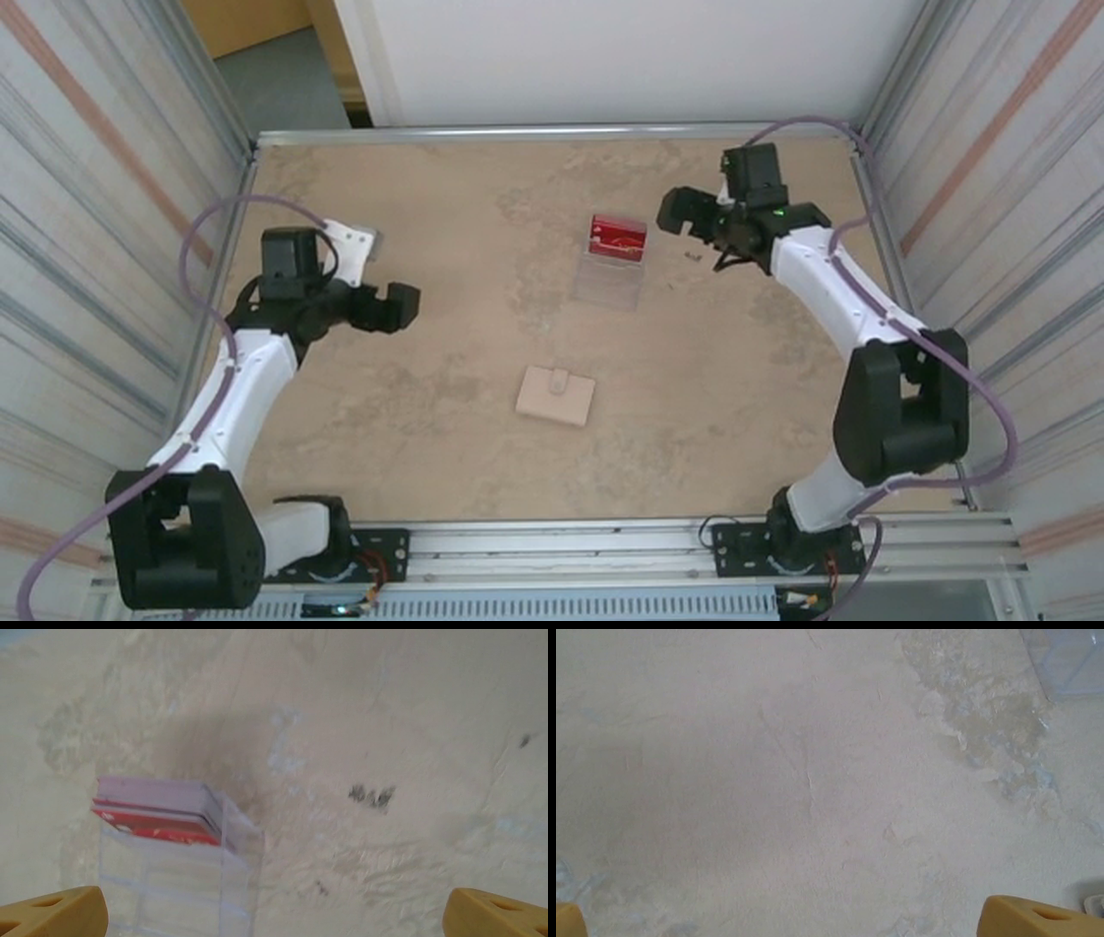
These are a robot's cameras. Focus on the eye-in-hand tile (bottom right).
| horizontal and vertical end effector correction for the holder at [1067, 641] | 23.7 cm right, then 2.7 cm up |
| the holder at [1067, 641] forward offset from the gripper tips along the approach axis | 26.9 cm |
